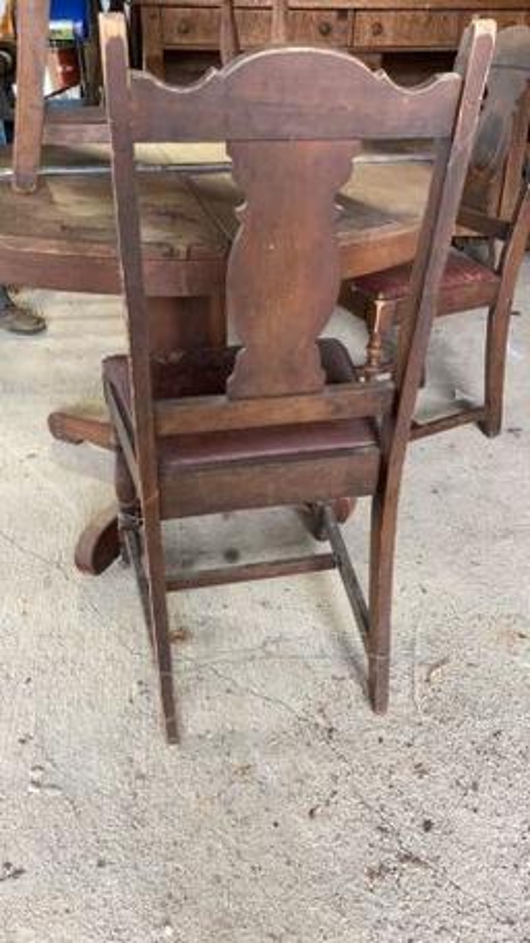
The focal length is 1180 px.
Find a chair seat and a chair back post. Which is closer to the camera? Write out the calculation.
Chair seat: at (249, 440), depth ≈ 168.6 cm
Chair back post: at (129, 245), depth ≈ 143.0 cm
Depths: 143.0 < 168.6
Answer: chair back post
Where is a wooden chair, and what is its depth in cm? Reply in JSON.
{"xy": [276, 320], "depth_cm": 152.2}
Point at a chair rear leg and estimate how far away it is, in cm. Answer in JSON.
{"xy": [148, 583], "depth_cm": 182.4}
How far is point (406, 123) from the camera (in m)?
1.395
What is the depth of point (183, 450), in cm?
166.7
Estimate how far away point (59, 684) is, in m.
1.936
